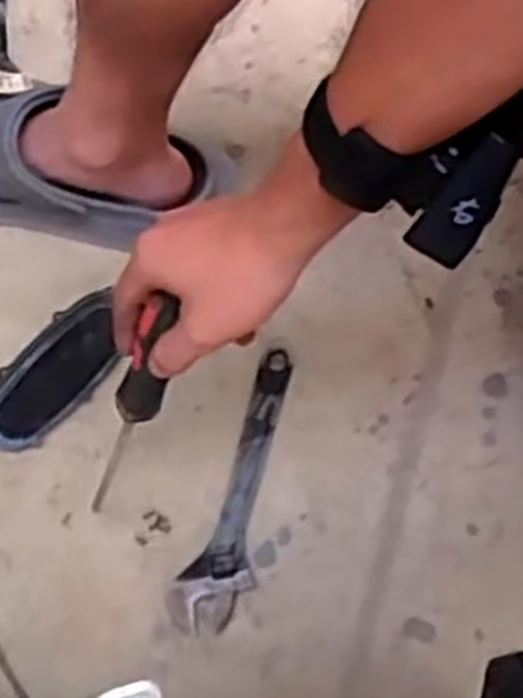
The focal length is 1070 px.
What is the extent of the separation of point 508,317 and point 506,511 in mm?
135

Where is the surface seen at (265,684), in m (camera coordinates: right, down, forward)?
(0.004, 0.213, 0.713)

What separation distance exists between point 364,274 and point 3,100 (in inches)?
11.14

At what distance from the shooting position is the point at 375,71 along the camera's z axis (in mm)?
426

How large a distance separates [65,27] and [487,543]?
1.677ft

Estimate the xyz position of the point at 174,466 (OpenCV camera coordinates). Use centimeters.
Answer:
(-5.9, 7.9, 75.7)

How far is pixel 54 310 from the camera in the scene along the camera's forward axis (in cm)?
79.9

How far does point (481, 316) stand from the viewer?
0.761 meters

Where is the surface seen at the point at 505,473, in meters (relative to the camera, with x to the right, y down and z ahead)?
(0.168, 0.084, 0.735)

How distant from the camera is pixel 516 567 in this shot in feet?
2.357

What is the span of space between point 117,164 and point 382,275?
0.667 feet

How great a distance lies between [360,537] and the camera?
73.3 centimetres

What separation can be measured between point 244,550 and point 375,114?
37.2 centimetres

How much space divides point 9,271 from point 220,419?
0.197 m

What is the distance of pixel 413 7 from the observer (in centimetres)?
39.4

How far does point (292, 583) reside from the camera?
2.382ft

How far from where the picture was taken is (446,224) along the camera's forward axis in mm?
490

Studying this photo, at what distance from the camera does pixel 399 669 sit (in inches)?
27.93
